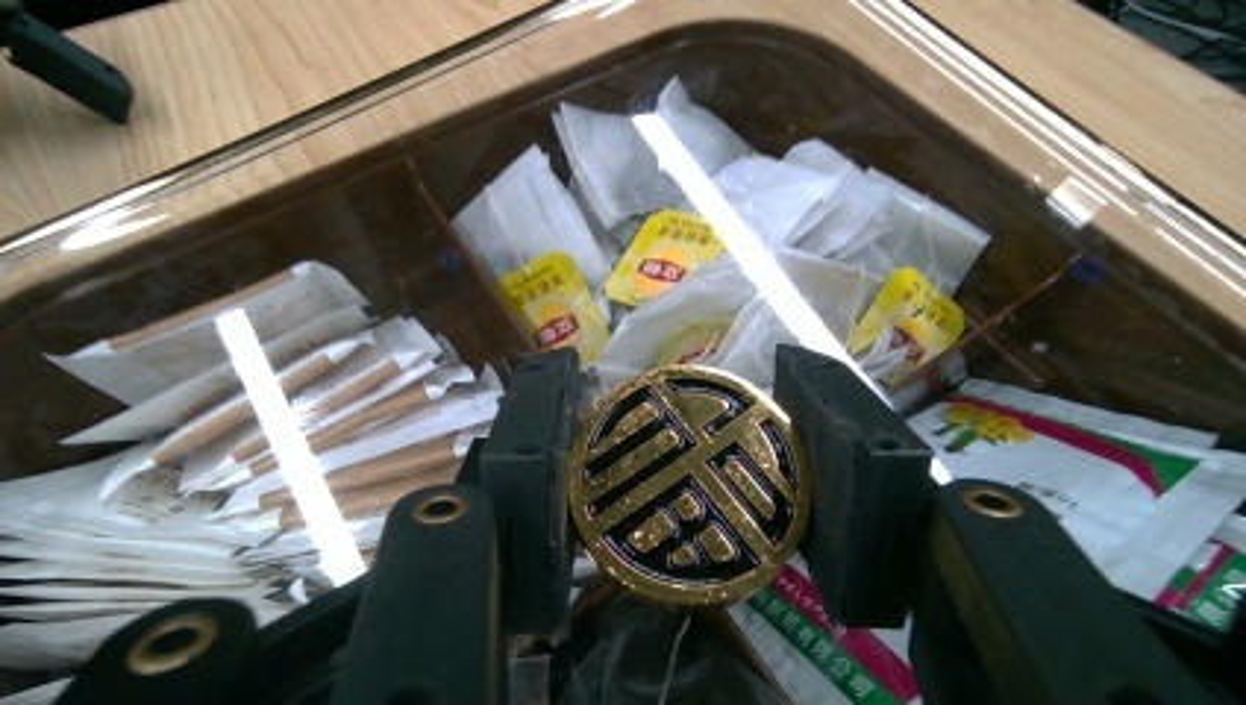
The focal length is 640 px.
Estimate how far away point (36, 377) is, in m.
0.147
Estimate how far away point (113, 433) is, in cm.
15.0
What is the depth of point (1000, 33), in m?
0.302
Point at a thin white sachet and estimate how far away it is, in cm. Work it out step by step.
Position in the image: (136, 362)
Edge pixels: (200, 307), (220, 362)
Size in the image = √((220 - 200)² + (362 - 307)²) = 59 px
Physical size ≈ 1.4 cm
Distance from the camera = focal length · physical size / size in the image = 640 · 1.4 / 59 = 15.2 cm
